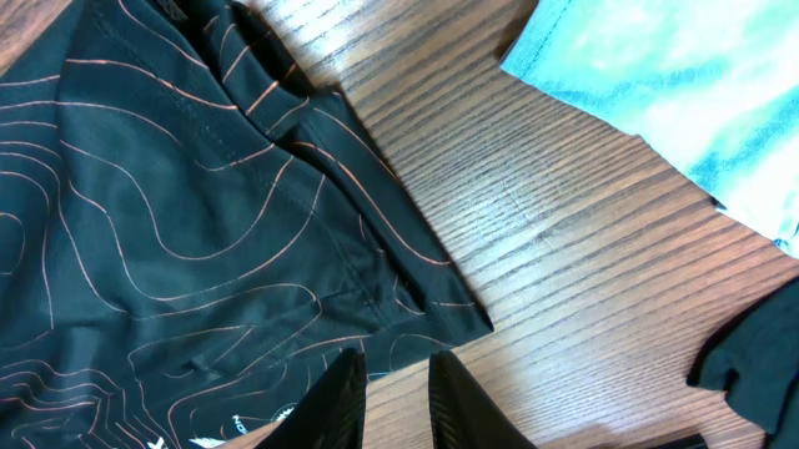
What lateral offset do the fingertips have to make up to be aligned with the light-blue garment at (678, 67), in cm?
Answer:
right: 9.8
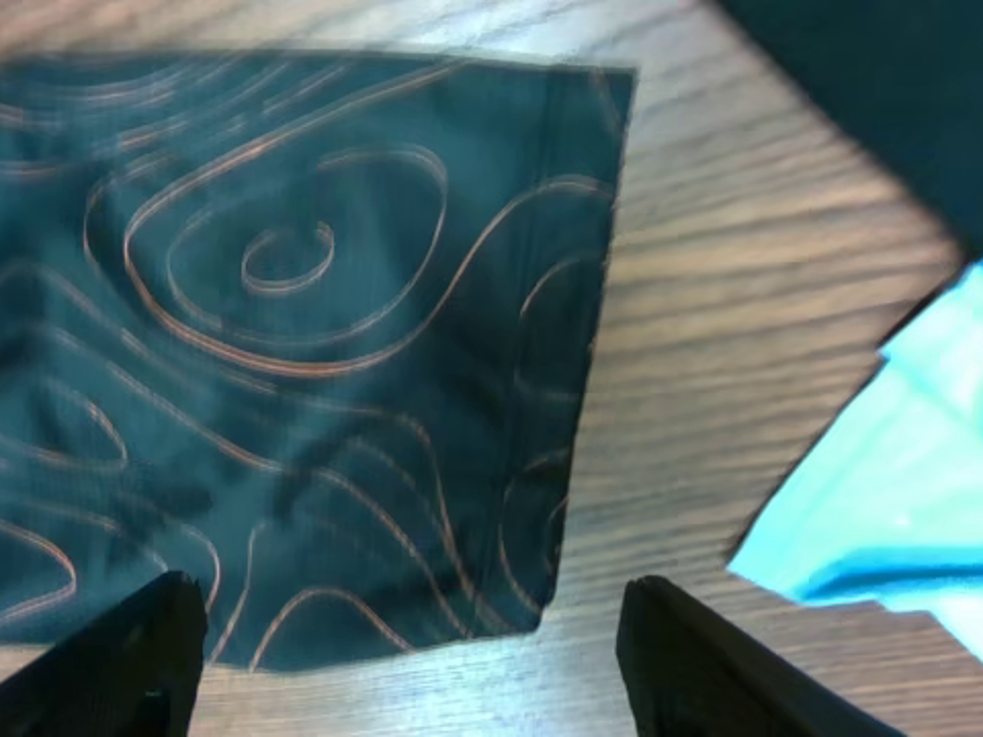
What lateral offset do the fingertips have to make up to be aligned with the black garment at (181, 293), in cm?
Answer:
left: 6.8
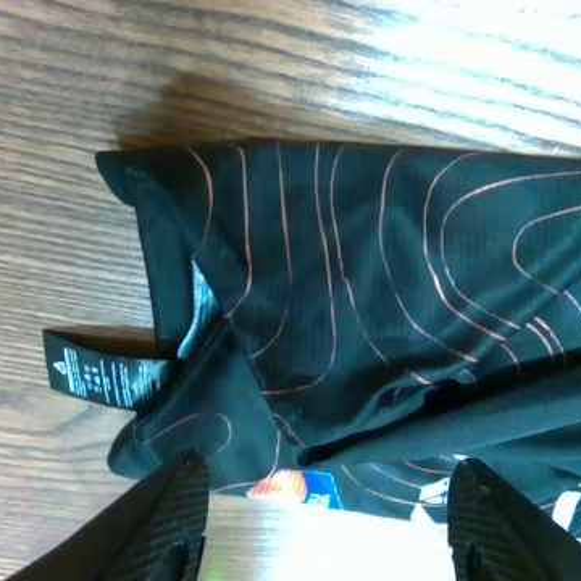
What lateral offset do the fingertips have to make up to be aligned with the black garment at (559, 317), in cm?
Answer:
right: 7.6
